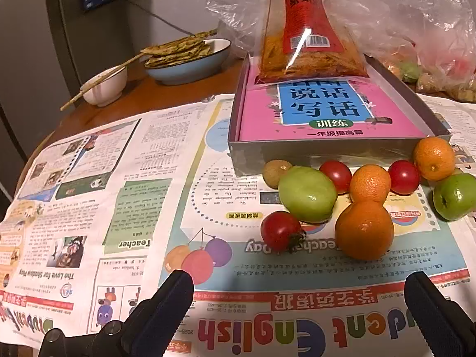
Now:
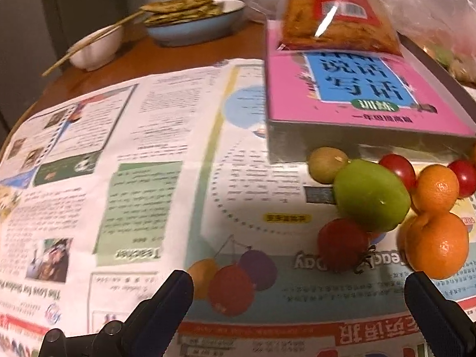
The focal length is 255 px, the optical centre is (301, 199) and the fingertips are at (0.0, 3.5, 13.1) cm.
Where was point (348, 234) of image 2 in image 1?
[281, 222]
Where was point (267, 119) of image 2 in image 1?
[228, 142]
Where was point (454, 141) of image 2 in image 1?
[399, 144]
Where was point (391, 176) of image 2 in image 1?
[319, 176]
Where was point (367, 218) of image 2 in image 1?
[299, 210]
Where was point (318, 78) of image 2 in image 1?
[284, 106]
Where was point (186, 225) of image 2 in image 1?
[170, 223]
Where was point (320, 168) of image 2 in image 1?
[268, 176]
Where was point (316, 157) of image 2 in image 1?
[266, 168]
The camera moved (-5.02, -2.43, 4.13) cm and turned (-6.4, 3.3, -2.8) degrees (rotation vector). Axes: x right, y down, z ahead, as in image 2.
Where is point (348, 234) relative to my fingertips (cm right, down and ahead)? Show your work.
Same point in image 1: (281, 222)
Lens distortion: small
Without the rotation = (281, 222) rotated by (6.4, -3.3, 2.8) degrees = (266, 192)
Shift in x = 266 − 348 = -82 px
Pixels from centre = 266 − 301 = -35 px
Depth = (focal length × move right − pixels from centre × move ahead) / shift = (255 × (-5.02) − (-35) × 4.13) / (-82) = (-1280.1 − (-144.55)) / (-82) = -1135.55 / (-82) = 13.8 cm
Right of the camera = (x − centre x) × depth / focal length = (348 − 301) × 13.8 / 255 = 2.5 cm
Down from the camera = (y − centre y) × depth / focal length = (234 − 199) × 13.8 / 255 = 1.9 cm
From the fingertips = (right, down, depth) − fingertips = (2.5, 1.9, 13.8) − (0.0, 3.5, 13.1) = (2.5, -1.6, 0.7) cm
Would the fingertips close on that exact spot? maybe
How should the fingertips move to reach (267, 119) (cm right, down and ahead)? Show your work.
Same point in image 1: (228, 142)
Lens distortion: too large to triangulate
Depth ≈ 15.7 cm
Right of the camera ≈ -2.2 cm
Down from the camera ≈ -5.2 cm
From the fingertips = (right, down, depth) − fingertips = (-2.2, -5.2, 15.7) − (0.0, 3.5, 13.1) = (-2.2, -8.7, 2.6) cm
Would the fingertips close on that exact spot? no
